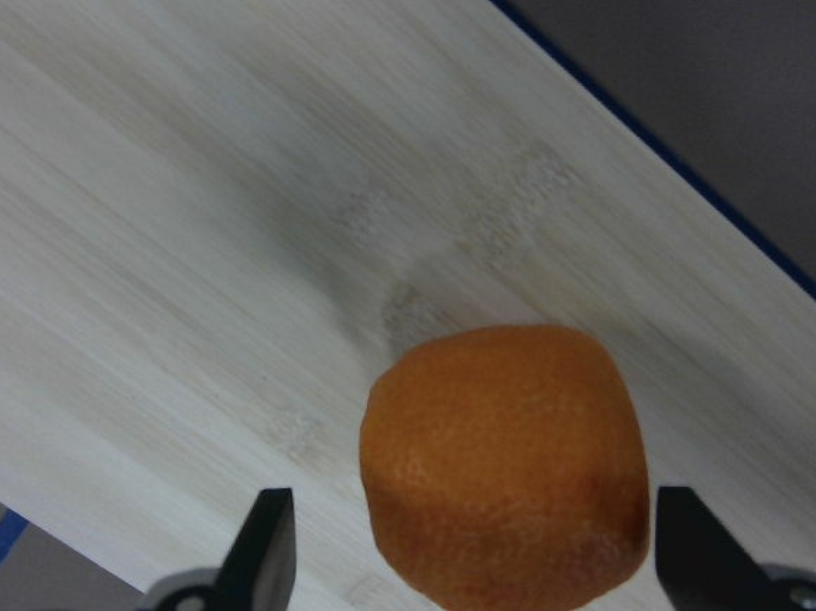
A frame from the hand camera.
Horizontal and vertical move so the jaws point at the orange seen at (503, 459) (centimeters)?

0.5 to the right and 2.1 up

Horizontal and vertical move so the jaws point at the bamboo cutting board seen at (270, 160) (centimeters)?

5.3 to the left and 8.7 up

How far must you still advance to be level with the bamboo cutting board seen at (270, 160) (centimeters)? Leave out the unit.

2.7

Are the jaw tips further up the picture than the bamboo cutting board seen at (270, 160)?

no

